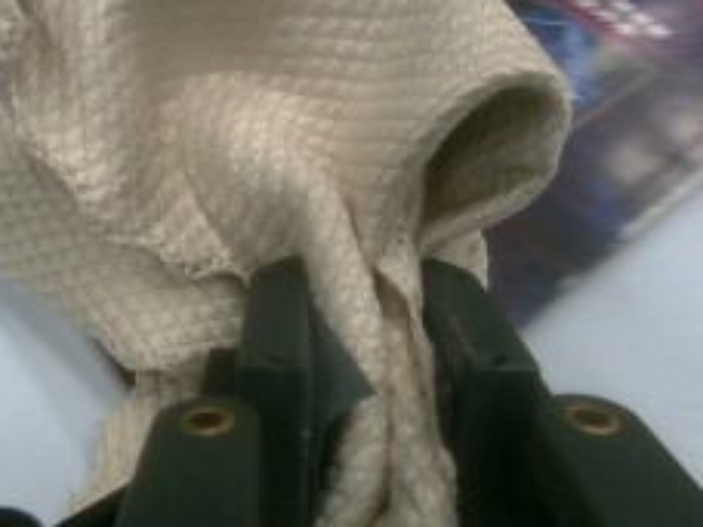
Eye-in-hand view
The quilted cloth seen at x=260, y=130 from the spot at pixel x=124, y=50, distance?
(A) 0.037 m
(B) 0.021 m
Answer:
(B)
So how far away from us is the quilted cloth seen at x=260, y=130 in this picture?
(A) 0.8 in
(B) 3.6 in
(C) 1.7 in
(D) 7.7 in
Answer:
(B)
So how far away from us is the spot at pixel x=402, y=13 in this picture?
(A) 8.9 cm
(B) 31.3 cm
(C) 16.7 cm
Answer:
(A)
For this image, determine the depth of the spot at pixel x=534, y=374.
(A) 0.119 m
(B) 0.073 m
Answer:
(B)
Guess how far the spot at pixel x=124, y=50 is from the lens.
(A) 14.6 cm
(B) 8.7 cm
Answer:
(B)
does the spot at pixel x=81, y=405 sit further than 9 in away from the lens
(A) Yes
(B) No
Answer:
(B)
